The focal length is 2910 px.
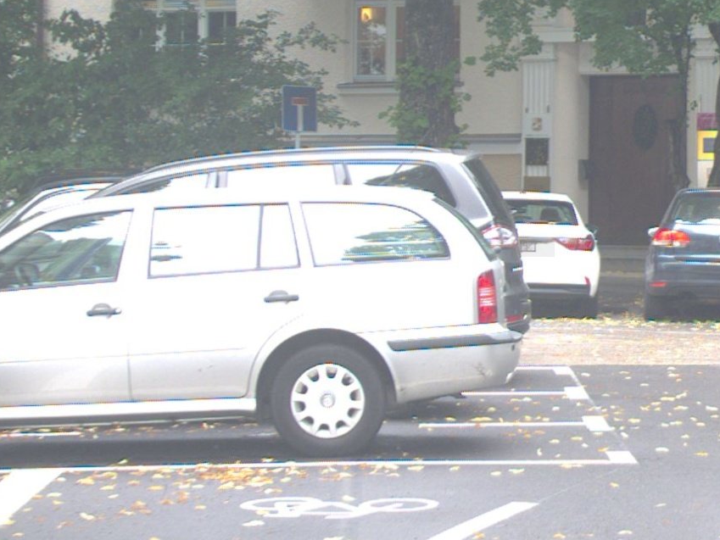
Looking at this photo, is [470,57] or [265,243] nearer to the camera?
[265,243]

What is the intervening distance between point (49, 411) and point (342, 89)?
74.3 ft

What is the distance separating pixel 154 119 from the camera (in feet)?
127

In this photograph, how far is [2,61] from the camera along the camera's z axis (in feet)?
129

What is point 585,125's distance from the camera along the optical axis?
142ft

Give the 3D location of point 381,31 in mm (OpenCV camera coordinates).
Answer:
(335, -3687, 45209)

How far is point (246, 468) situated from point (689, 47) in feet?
69.0

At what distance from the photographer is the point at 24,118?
39.2 metres

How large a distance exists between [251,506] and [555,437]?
12.9 ft

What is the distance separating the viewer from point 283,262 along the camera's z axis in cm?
1562

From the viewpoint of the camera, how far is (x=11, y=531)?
12.6 meters

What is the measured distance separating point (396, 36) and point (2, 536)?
33151mm

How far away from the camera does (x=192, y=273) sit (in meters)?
15.7

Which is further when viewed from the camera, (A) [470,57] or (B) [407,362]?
(A) [470,57]

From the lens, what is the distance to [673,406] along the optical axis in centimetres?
1875

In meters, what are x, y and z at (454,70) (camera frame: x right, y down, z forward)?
(1.21, -2.54, 37.21)

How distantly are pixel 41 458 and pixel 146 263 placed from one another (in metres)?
1.24

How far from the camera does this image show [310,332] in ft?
50.8

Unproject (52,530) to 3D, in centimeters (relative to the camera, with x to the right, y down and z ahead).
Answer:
(-132, 111, 1259)

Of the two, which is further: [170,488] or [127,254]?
[127,254]

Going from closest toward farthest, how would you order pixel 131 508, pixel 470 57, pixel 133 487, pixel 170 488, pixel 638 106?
pixel 131 508, pixel 170 488, pixel 133 487, pixel 470 57, pixel 638 106

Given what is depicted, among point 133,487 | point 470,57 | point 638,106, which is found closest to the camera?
point 133,487

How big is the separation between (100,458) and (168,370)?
695 mm
